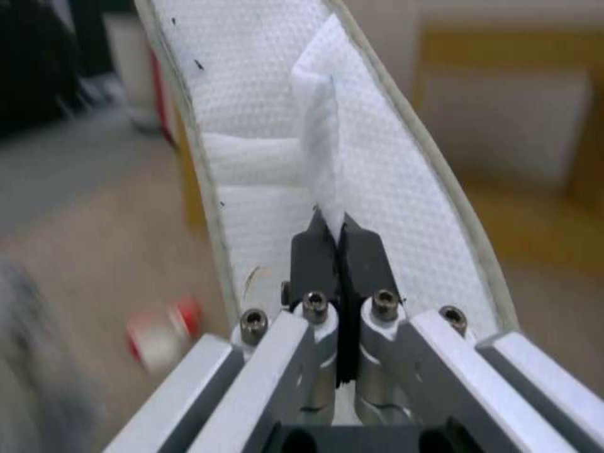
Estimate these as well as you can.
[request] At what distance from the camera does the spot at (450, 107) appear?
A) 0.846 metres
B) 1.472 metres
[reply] A) 0.846 metres
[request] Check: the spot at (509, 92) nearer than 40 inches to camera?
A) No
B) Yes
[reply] B) Yes
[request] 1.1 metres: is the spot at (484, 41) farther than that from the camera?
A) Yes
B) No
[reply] B) No
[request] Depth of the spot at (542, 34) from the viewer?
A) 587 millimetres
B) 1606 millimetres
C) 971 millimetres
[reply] A) 587 millimetres
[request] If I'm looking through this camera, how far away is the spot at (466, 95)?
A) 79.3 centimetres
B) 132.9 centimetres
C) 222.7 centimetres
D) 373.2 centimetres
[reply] A) 79.3 centimetres
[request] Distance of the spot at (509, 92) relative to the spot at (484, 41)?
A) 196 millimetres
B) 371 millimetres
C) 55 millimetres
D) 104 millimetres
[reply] A) 196 millimetres
